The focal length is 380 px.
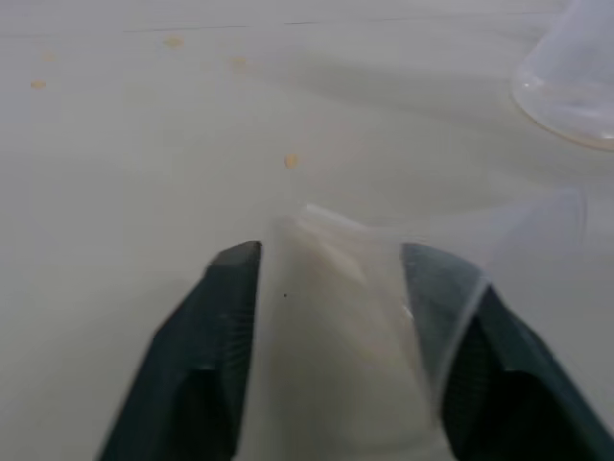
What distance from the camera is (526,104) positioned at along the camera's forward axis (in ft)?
0.666

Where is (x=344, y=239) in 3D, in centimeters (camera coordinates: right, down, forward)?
(1.3, 0.3, 12.7)

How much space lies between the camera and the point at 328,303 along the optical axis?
0.367 feet

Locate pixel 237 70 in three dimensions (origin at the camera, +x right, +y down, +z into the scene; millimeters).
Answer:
(-37, -85, 199)

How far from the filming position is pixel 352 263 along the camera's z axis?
121mm

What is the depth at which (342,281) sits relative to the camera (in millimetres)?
117

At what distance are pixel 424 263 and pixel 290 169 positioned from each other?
7.8 centimetres

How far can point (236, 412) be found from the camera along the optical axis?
0.226 feet

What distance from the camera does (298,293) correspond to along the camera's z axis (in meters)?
0.115

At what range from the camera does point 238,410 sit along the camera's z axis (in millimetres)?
70

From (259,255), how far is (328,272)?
1.45 inches

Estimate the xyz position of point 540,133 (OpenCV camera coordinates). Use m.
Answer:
(0.120, -0.051, 0.192)

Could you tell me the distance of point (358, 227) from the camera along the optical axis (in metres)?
0.131

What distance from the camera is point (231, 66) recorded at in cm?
20.1

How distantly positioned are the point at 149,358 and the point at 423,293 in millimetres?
54
